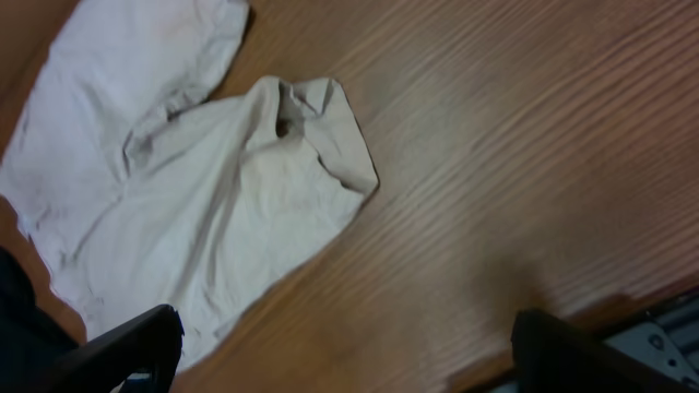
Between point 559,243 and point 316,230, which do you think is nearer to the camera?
point 559,243

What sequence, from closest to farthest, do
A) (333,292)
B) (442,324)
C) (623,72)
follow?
1. (623,72)
2. (442,324)
3. (333,292)

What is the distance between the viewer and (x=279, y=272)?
417 mm

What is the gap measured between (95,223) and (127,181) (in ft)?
0.319

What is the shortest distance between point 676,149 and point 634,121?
0.124 feet

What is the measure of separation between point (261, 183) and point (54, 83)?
42.8 centimetres

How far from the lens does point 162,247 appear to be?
0.485m

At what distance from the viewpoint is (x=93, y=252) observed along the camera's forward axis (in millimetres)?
547

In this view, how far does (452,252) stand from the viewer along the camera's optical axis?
356 mm

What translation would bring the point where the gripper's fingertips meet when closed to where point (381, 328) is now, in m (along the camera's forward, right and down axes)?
(0.291, 0.039, 0.110)

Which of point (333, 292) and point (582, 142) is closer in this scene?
point (582, 142)

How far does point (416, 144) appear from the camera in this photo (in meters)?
0.365

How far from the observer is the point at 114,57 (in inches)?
20.29

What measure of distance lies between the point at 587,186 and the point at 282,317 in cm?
35.2

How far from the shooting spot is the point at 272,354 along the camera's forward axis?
438 millimetres

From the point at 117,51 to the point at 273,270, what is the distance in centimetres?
39.9

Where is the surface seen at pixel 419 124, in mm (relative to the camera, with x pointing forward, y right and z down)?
(363, 75, -72)

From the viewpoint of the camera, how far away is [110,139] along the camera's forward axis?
52.4cm

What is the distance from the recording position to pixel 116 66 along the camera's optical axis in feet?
1.690

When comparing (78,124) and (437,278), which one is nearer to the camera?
(437,278)

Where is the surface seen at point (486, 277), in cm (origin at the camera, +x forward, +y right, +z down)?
(34.6, 13.7, 8.1)

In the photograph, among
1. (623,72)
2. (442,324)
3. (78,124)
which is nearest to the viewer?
(623,72)

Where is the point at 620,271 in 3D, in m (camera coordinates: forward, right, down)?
(0.307, 0.240, 0.067)

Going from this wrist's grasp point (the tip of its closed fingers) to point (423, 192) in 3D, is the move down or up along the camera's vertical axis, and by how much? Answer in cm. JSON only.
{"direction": "up", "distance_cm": 3.7}

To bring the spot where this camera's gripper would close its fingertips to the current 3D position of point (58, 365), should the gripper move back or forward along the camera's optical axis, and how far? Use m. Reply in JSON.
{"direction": "back", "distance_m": 0.033}

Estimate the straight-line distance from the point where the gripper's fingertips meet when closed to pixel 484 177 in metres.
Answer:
0.287

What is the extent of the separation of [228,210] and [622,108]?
1.375ft
